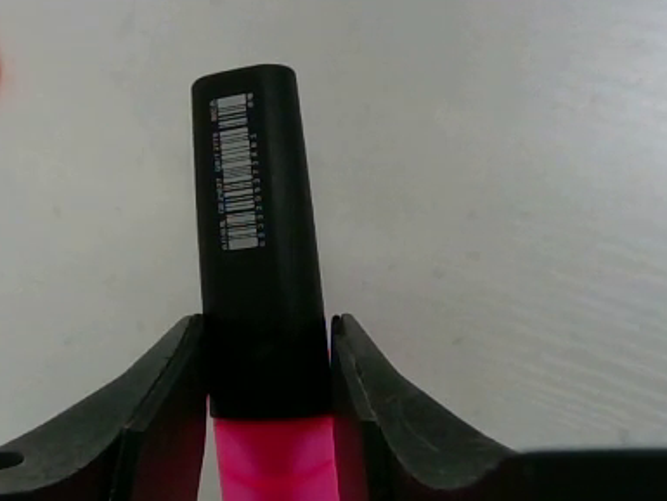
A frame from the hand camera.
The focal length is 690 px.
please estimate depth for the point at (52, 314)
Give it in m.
Close to 0.236 m.
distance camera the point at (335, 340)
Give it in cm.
12.6 cm or so.
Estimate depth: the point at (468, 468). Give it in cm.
Estimated at 7.0 cm.
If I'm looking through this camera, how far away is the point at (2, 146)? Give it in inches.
Maybe 9.4 in.
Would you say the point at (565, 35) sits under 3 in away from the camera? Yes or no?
no
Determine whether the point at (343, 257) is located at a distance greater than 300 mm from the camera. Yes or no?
no
